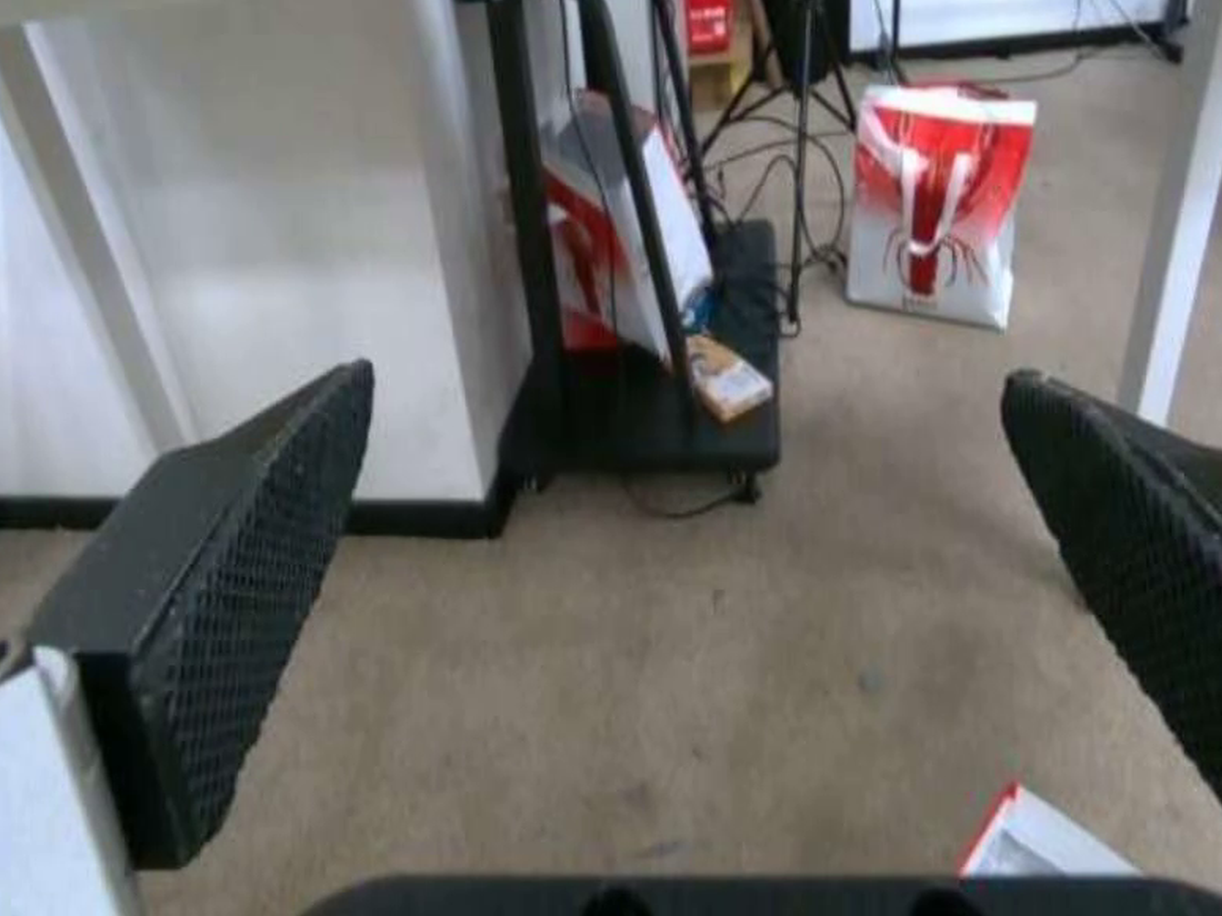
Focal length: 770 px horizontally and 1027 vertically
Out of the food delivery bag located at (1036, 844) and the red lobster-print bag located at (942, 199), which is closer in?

The food delivery bag is closest.

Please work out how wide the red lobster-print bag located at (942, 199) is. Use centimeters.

Something like 26.9 centimeters.

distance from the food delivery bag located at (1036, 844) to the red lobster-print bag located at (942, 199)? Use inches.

~39.9 inches

